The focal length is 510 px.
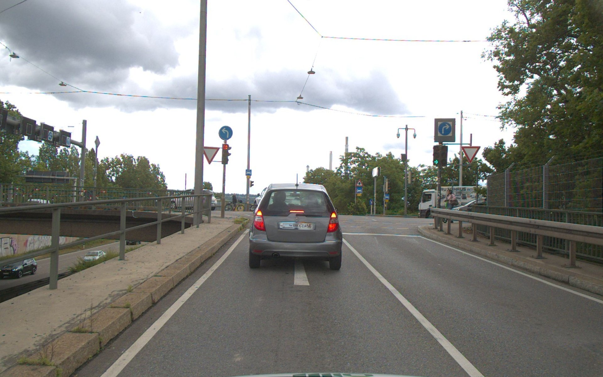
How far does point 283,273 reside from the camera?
8.95m

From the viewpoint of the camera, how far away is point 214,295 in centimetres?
698

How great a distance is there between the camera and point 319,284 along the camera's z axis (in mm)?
8037

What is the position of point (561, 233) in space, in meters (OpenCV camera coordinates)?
(5.07, 0.92, 10.07)

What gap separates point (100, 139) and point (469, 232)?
56.5 feet

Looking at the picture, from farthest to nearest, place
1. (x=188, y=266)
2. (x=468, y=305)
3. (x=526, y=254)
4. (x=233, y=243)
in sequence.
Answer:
(x=233, y=243) > (x=526, y=254) > (x=188, y=266) > (x=468, y=305)

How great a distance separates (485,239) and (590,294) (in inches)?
307

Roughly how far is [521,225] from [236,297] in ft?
25.7

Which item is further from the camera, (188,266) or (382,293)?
(188,266)

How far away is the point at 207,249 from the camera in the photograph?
410 inches

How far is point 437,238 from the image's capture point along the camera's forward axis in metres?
16.8

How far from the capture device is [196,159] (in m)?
18.5

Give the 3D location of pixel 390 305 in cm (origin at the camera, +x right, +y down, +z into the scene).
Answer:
(111, 150, 665)

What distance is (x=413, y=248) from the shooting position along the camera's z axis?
13666mm

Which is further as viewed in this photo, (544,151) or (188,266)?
(544,151)

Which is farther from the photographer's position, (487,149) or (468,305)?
(487,149)

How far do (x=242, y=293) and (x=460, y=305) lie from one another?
2979 mm

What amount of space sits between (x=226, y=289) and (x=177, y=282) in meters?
0.72

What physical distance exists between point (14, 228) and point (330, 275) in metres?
21.5

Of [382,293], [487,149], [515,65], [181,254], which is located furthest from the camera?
[487,149]

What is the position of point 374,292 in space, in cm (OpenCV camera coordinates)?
(101, 152, 751)

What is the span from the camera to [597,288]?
802 cm

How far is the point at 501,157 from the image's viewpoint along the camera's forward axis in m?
21.7
